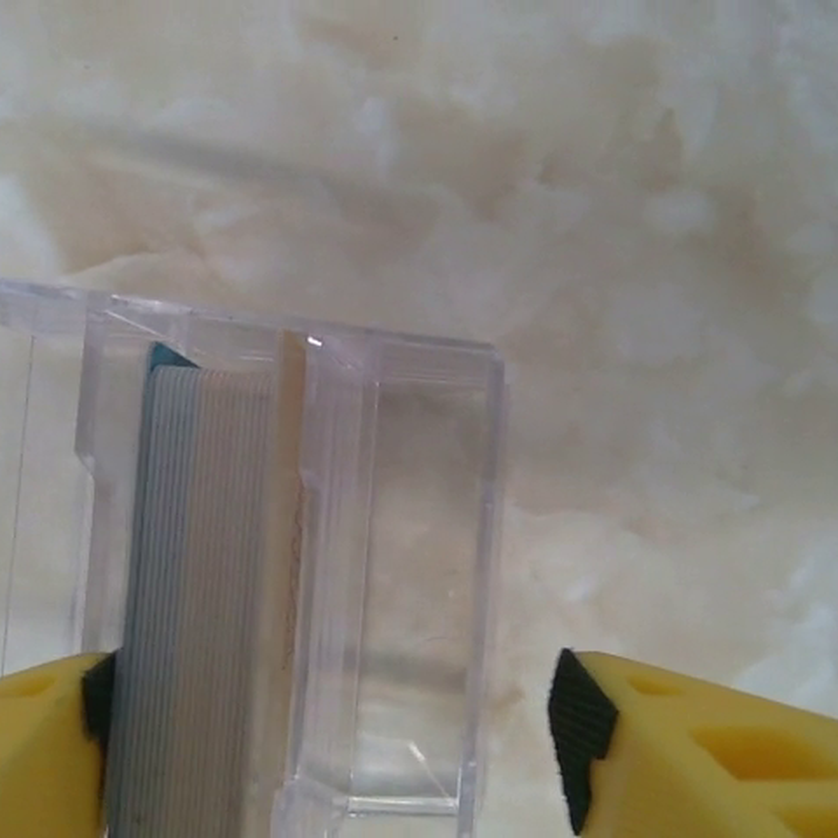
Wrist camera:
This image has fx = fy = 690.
Input: Does the extended centerline of the gripper come within 4.9 centimeters of the box at (400,576)? Answer in JSON.
Output: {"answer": true}
Input: Tell me the along-axis distance from the gripper's tips to the box at (400,576). (in cm) Answer in JSON.
Output: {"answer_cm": 6.1}
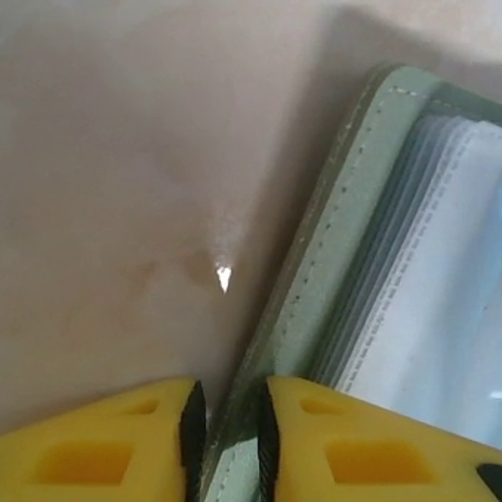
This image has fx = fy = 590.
Input: Tell me the along-axis distance from the gripper's tips to the card holder at (345,215). (in cm) Answer in JSON.
Output: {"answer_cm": 0.9}
